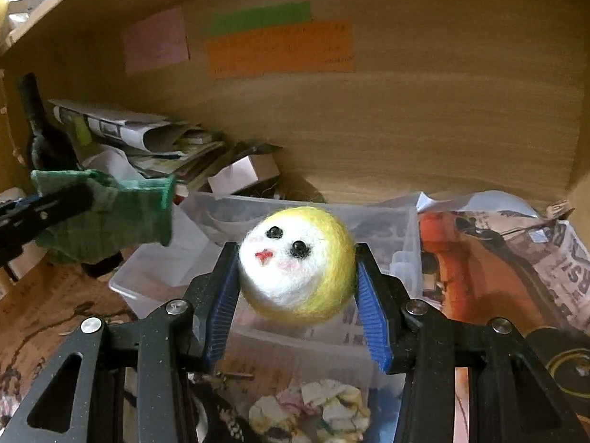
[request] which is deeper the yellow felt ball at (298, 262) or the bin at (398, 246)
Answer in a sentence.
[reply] Comparing the bin at (398, 246) and the yellow felt ball at (298, 262), the more distant object is the bin.
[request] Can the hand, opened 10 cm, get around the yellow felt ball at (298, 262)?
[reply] Yes.
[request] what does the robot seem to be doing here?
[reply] It looks like the gripper is holding a small round felt toy over a clear plastic container, either picking it up or about to drop it in.
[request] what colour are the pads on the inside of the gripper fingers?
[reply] The finger pads are blue.
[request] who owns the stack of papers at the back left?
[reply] Can't tell from the photo.
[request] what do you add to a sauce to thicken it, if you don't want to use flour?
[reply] A cornstarch slurry.
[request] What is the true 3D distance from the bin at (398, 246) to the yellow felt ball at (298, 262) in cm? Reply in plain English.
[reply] Straight-line distance, the bin at (398, 246) to the yellow felt ball at (298, 262): 23.9 cm.
